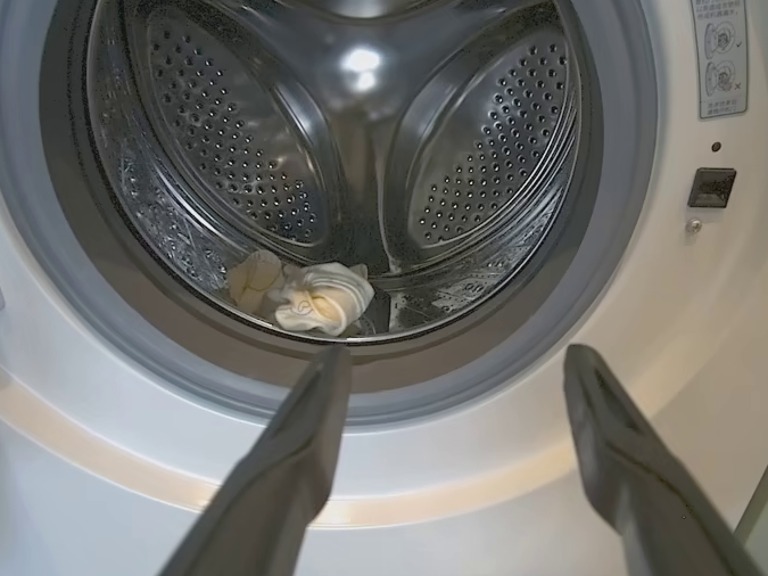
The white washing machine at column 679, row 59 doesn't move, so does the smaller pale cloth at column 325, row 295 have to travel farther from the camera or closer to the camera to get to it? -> closer
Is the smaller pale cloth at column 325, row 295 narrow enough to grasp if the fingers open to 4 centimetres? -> No
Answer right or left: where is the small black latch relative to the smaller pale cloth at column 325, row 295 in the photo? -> right
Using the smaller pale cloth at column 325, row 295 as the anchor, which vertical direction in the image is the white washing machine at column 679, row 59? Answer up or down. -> up
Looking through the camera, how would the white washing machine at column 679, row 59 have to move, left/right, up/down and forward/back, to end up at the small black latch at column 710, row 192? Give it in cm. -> right: 3.1, down: 5.7, forward: 3.7
